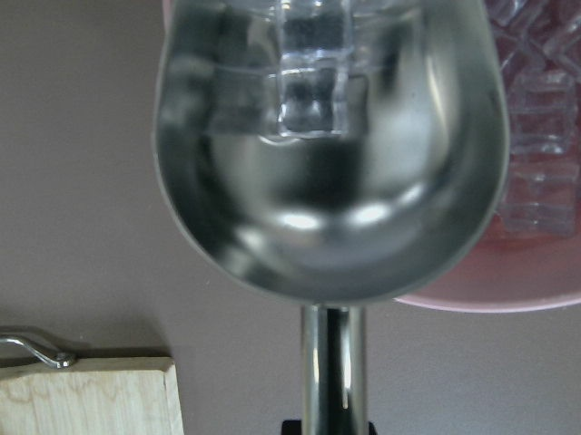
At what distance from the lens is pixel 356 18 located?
5.09 inches

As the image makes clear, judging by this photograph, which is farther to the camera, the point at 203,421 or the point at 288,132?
the point at 203,421

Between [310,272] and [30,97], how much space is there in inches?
8.31

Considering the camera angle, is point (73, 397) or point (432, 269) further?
point (73, 397)

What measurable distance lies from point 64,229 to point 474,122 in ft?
0.753

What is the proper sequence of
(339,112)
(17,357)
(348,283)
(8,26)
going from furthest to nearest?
1. (17,357)
2. (8,26)
3. (339,112)
4. (348,283)

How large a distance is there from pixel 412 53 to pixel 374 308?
156mm

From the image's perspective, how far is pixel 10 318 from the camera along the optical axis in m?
0.261

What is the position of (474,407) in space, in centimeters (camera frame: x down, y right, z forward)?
(11.5, 11.0, 25.1)

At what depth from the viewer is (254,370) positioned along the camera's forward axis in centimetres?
25.6

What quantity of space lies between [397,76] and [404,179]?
0.107 ft

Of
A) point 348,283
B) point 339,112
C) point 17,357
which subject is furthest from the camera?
point 17,357

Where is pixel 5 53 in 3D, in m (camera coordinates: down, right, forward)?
(-0.091, -0.160, 0.233)

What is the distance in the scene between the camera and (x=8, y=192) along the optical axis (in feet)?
0.813

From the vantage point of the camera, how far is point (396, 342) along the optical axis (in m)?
0.247

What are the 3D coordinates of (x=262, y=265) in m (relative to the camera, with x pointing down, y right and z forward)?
(0.014, -0.008, 0.121)

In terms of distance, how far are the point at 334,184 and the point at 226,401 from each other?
0.189 metres

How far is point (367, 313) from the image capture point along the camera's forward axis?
0.245 metres

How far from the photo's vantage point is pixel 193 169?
0.415ft

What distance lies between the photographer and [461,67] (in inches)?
4.89

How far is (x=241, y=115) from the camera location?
13.4 cm

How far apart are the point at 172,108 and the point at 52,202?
0.161 metres
